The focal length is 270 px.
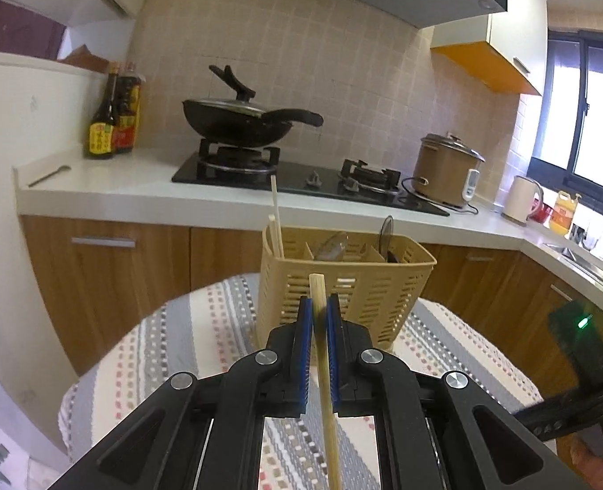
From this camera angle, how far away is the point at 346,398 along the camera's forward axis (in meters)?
0.065

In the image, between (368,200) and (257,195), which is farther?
(368,200)

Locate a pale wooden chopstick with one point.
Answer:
[326, 391]

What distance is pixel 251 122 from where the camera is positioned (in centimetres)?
56.0

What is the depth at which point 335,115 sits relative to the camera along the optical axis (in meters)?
0.991

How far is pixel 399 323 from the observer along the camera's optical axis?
1.042 ft

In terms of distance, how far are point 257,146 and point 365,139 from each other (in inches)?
22.93

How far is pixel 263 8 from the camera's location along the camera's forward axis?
715 mm

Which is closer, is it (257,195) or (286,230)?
(286,230)

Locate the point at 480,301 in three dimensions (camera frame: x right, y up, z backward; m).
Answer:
(0.675, -0.222, -0.857)

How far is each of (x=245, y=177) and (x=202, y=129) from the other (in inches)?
7.13

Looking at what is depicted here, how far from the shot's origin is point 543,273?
0.668 m

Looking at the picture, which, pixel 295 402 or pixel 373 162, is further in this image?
pixel 373 162

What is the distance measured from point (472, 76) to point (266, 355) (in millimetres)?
1597

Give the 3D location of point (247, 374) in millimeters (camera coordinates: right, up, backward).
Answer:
(-16, -37, -71)

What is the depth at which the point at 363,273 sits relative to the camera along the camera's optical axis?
25.2cm

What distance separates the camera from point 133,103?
2.167ft

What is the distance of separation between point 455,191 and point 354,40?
0.723m
